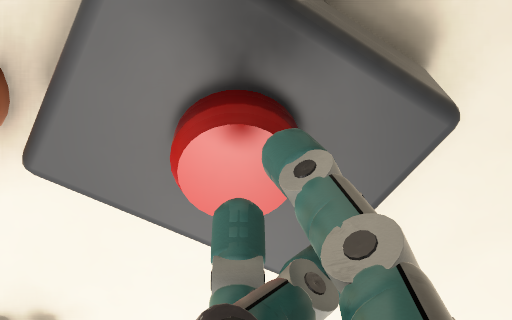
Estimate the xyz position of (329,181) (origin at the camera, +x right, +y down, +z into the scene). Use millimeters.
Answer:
(15, 5, 92)

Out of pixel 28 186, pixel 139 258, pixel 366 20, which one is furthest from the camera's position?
pixel 139 258

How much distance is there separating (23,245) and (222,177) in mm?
180

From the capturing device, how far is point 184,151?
156 millimetres

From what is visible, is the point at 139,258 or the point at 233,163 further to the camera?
the point at 139,258

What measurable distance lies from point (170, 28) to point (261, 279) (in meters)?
0.090

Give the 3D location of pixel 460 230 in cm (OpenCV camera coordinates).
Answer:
(13.0, 4.5, 27.8)

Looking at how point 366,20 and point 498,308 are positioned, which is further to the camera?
point 498,308

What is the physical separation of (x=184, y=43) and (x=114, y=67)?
0.027m

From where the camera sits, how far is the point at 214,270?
115 millimetres

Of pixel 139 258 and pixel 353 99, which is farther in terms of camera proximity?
pixel 139 258

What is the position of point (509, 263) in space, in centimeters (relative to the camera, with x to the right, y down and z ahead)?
(17.2, 7.0, 29.6)

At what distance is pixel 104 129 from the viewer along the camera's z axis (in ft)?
0.566

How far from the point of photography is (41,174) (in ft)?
0.605

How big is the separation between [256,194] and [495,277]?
0.740 ft

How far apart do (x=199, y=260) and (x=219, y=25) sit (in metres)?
0.178

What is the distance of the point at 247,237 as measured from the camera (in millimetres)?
121

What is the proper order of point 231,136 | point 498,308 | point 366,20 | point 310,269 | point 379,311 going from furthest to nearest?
point 498,308 → point 366,20 → point 231,136 → point 310,269 → point 379,311

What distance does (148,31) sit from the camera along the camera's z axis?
151mm

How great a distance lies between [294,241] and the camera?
0.210 m

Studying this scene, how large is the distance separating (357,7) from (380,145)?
66mm

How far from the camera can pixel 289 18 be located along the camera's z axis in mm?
151

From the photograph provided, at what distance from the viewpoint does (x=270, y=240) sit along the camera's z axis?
209 millimetres
